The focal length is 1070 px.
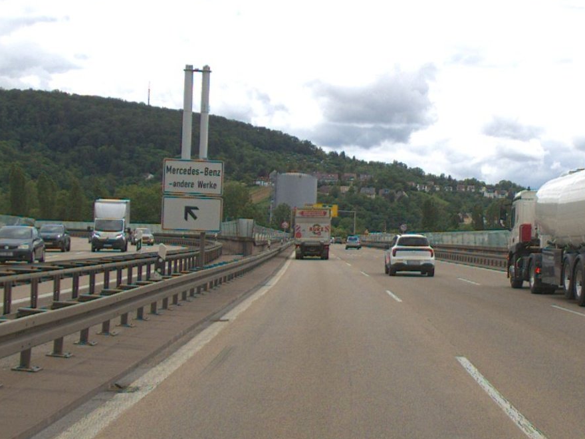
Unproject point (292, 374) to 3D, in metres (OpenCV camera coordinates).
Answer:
(0.00, 1.67, 12.23)

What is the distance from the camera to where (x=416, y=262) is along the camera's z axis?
1690 inches

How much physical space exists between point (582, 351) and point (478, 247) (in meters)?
59.2

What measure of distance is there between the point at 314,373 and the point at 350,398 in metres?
1.86

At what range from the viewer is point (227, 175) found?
29.1 m

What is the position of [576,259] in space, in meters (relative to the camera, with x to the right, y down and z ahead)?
(6.91, 0.93, 25.62)

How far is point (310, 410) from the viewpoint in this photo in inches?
378

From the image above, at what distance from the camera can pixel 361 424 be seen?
9.04m

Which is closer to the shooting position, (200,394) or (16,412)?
(16,412)

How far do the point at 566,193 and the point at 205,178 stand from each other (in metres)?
9.61

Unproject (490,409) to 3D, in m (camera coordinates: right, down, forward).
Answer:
(1.81, 1.66, 9.74)

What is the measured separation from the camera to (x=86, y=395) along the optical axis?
1007 cm

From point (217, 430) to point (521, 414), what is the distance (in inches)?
111

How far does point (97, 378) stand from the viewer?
1107 cm

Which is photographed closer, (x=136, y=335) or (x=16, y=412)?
(x=16, y=412)

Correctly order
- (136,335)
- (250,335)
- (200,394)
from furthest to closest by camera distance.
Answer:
(250,335) > (136,335) > (200,394)

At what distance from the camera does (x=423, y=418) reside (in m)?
9.28

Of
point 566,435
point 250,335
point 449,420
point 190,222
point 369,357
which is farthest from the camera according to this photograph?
point 190,222

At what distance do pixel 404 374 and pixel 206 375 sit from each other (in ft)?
7.36

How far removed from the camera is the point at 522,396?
10.5 metres

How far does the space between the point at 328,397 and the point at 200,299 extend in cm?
1363

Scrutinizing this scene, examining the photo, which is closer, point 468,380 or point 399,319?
point 468,380

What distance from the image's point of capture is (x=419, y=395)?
10.7 m
